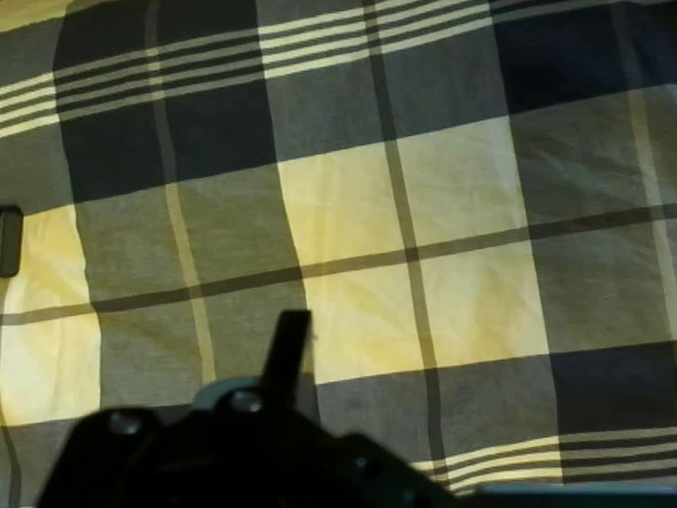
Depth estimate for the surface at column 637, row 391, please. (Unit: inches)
16.6 inches.

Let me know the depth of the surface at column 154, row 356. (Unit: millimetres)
492 millimetres.

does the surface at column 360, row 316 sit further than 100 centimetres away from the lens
No.

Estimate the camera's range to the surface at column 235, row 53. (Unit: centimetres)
48.7 centimetres.

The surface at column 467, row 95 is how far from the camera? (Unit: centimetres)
44.9 centimetres.

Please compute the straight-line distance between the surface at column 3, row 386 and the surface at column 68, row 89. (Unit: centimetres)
22.2 centimetres.

